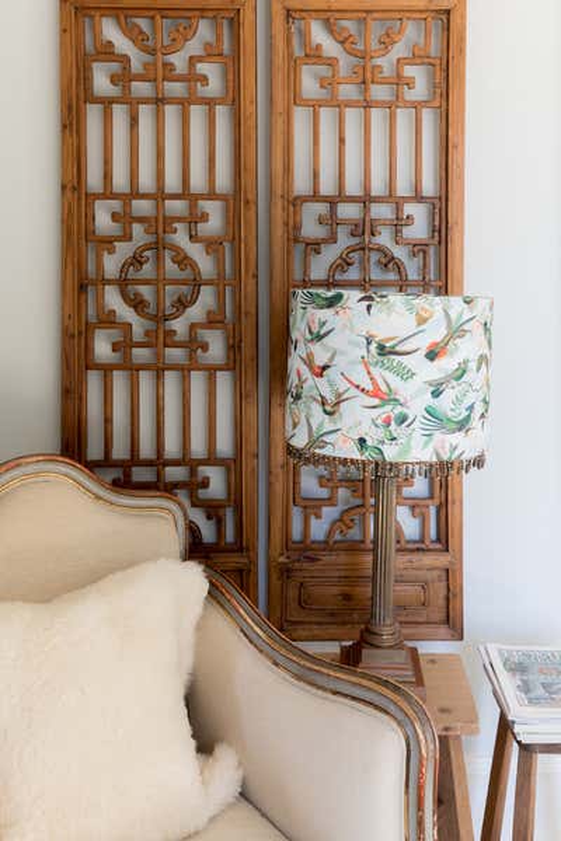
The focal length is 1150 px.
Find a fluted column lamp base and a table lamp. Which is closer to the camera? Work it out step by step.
Fluted column lamp base: pixel (383, 618), depth ≈ 212.6 cm
Table lamp: pixel (387, 416), depth ≈ 193.0 cm
Compare the depths: 193.0 < 212.6
Closer: table lamp
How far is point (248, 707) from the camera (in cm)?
190.5
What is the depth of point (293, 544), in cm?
245.3
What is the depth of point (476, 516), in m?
2.477
